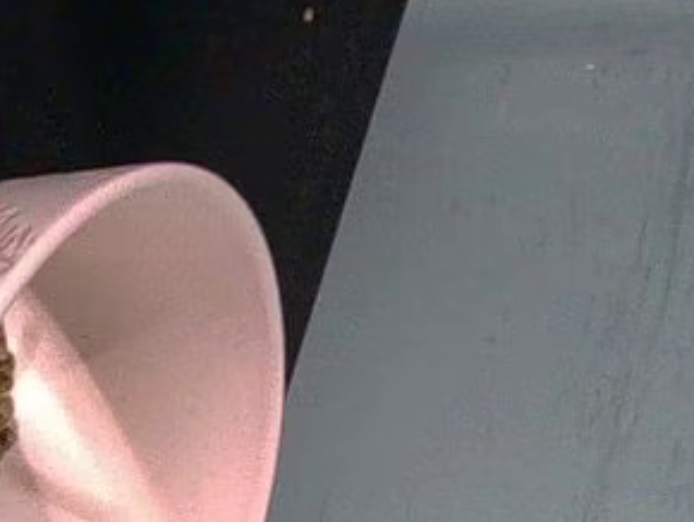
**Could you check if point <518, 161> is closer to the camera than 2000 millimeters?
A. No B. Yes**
B. Yes

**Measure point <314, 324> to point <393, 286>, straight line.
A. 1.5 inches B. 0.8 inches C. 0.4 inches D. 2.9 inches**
D. 2.9 inches

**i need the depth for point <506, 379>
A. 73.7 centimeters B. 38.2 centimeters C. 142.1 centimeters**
A. 73.7 centimeters

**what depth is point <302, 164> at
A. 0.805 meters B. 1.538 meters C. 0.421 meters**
C. 0.421 meters

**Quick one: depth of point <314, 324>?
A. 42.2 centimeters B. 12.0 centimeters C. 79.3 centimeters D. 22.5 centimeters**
C. 79.3 centimeters

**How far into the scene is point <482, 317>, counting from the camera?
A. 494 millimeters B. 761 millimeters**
B. 761 millimeters

